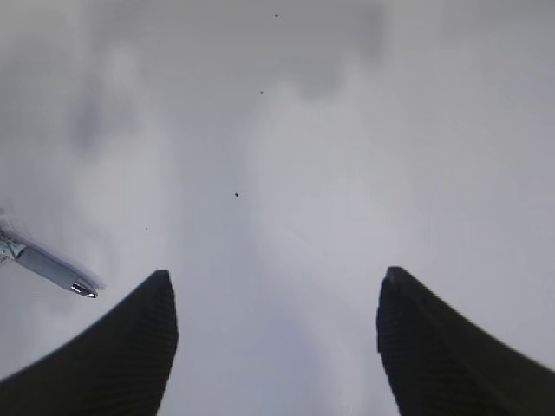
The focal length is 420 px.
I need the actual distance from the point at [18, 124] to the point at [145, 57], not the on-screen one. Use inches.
3.7 in.

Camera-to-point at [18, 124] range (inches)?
10.5 in.

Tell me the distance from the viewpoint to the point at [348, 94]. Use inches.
9.7 in.

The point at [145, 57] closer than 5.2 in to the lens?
No.

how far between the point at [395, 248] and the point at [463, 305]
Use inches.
2.3 in.

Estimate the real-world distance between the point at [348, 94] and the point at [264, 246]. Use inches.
4.3 in.

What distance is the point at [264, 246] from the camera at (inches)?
10.8 in.

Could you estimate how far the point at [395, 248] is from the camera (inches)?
10.5 in.

